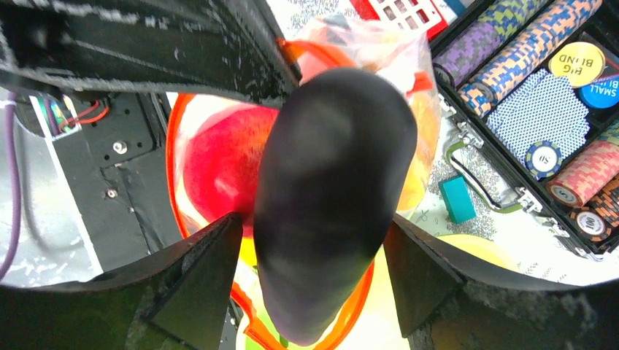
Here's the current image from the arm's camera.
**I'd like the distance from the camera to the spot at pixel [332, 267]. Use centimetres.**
10.6 centimeters

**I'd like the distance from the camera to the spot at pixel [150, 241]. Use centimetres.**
36.1 centimeters

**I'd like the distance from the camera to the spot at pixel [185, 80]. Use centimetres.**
10.0 centimeters

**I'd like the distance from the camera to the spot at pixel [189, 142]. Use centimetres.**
14.3 centimeters

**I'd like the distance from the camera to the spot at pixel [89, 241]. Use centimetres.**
36.0 centimeters

